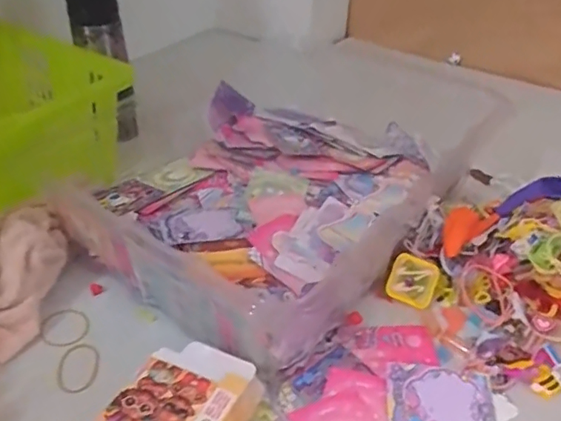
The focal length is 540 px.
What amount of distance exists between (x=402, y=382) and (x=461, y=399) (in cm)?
4.8

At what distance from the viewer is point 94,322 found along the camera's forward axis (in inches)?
19.95

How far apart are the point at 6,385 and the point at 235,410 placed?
199 mm

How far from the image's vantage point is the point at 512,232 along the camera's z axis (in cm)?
50.7

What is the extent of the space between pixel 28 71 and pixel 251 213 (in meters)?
0.350

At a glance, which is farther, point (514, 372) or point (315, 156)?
point (315, 156)

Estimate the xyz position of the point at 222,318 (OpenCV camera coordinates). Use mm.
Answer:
(-47, 87, 439)

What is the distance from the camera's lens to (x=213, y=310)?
1.461 ft

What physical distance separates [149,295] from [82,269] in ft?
0.266

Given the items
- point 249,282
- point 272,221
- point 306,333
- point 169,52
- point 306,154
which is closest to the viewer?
point 306,333

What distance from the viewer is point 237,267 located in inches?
18.99

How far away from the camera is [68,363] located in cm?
46.6

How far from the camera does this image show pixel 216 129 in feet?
2.213

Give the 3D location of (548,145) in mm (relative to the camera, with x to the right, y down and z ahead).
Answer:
(384, -93, 777)

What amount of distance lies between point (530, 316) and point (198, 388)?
0.311 m

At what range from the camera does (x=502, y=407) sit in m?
0.441

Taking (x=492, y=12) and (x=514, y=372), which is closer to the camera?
(x=514, y=372)

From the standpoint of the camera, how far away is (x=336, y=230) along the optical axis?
1.750 ft

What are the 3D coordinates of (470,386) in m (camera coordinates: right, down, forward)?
(0.157, 0.145, 0.449)

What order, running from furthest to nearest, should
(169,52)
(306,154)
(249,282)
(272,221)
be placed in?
(169,52), (306,154), (272,221), (249,282)

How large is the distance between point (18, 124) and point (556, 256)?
495 mm

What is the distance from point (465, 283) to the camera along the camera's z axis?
0.521 meters
